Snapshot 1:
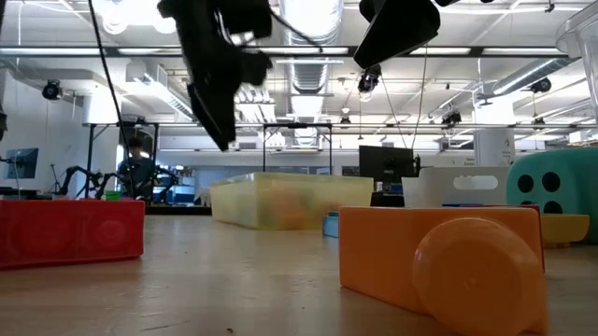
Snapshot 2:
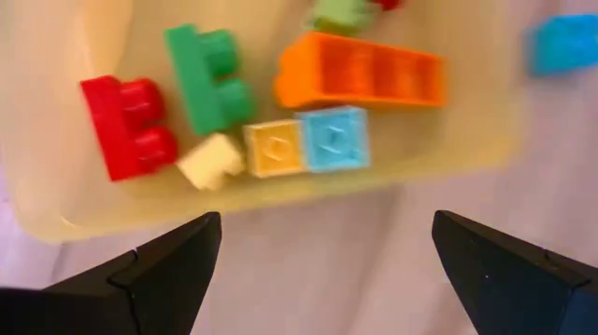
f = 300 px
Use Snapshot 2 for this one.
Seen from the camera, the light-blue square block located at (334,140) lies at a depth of 16.7 cm.
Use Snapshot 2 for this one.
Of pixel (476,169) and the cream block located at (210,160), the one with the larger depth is pixel (476,169).
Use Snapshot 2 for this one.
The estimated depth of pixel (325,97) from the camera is 15.6 cm.
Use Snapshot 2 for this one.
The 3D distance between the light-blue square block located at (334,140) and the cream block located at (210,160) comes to 7.4 cm.
